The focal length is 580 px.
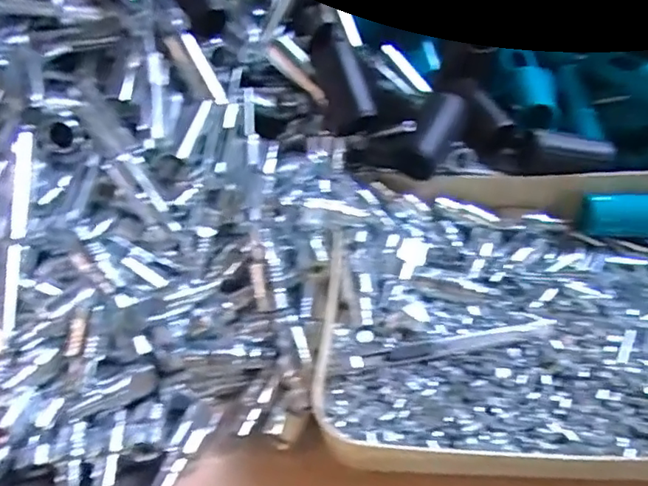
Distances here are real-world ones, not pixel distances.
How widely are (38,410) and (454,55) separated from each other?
0.40 m

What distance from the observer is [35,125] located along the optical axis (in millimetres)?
414

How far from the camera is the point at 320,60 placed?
44.7cm

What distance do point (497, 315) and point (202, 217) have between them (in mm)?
204

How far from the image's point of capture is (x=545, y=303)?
0.38m

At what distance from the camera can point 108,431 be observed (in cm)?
35.0

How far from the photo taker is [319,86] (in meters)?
0.45

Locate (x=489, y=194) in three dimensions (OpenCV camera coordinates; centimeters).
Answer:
(13.1, -3.8, 46.1)

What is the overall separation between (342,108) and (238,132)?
0.08 m

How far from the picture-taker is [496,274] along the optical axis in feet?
1.35

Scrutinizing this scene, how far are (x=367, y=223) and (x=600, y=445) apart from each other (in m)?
0.20

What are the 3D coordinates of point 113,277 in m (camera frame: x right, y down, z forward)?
(-0.132, 0.021, 0.364)

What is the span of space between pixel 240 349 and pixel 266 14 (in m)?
0.30

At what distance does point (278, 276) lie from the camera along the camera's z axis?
1.224 feet

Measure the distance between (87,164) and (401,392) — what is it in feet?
0.86

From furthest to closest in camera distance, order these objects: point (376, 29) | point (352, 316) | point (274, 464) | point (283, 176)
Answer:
point (376, 29) → point (283, 176) → point (352, 316) → point (274, 464)

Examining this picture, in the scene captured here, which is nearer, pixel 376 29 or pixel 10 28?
pixel 10 28

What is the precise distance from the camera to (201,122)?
441 millimetres

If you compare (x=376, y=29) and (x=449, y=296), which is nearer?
(x=449, y=296)

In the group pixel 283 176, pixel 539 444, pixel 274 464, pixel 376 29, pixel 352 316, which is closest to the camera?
pixel 539 444

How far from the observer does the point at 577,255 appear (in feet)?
1.40

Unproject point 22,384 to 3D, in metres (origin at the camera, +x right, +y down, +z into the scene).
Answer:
(-0.178, 0.083, 0.343)

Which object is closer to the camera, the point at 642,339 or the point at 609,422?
the point at 609,422
